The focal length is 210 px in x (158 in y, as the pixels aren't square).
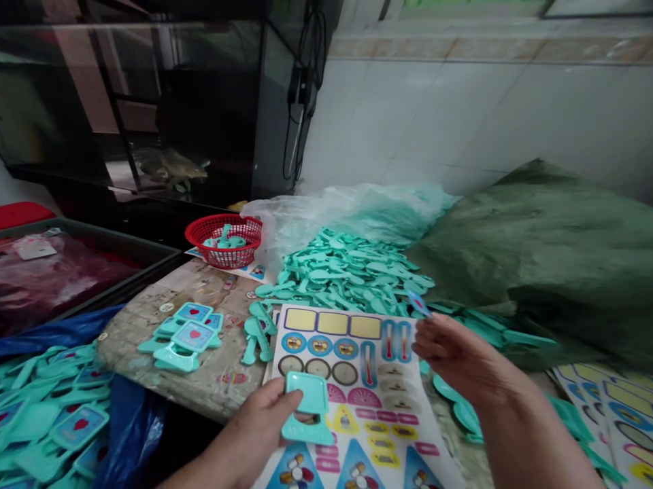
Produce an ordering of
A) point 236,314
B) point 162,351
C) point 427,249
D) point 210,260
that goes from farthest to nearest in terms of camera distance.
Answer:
point 427,249 → point 210,260 → point 236,314 → point 162,351

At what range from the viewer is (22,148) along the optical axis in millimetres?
708

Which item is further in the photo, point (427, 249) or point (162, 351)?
point (427, 249)

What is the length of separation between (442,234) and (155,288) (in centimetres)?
73.5

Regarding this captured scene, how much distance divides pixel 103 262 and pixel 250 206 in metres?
0.80

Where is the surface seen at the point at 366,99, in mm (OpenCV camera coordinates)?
(163, -900, 1109)

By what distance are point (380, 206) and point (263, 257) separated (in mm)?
378

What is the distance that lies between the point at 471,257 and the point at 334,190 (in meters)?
0.34

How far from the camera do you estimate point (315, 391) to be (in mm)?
268

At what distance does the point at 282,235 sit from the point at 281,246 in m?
0.03

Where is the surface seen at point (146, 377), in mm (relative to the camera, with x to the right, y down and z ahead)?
(-251, 250, 237)

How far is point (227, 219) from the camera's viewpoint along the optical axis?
508 millimetres

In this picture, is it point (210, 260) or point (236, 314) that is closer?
point (236, 314)

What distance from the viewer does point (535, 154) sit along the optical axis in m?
1.67

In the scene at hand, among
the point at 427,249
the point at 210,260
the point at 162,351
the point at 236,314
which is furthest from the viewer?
the point at 427,249

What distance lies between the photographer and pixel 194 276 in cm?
44.1

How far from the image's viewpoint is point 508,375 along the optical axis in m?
0.24

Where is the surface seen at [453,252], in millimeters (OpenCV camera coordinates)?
(268, 27, 567)

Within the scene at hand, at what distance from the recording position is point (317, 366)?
0.31 m

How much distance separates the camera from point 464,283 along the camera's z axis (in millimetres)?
505

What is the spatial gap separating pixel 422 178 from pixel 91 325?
4.449 feet

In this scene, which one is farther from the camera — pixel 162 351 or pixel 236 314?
pixel 236 314

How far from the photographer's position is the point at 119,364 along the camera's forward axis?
9.38 inches
